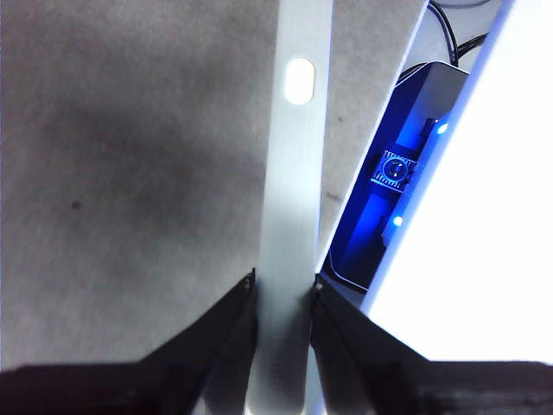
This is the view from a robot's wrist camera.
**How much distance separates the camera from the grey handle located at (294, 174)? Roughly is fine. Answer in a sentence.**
The camera sees the grey handle located at (294, 174) at a depth of 12 centimeters.

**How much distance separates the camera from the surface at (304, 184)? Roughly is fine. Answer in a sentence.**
The camera sees the surface at (304, 184) at a depth of 12 centimeters.

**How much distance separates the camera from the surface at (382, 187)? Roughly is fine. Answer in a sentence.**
The camera sees the surface at (382, 187) at a depth of 99 centimeters.

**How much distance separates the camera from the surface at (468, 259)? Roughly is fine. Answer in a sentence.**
The camera sees the surface at (468, 259) at a depth of 25 centimeters.

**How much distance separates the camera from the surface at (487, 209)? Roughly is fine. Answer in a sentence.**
The camera sees the surface at (487, 209) at a depth of 25 centimeters.

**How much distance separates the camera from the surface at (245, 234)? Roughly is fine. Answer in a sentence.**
The camera sees the surface at (245, 234) at a depth of 25 centimeters.

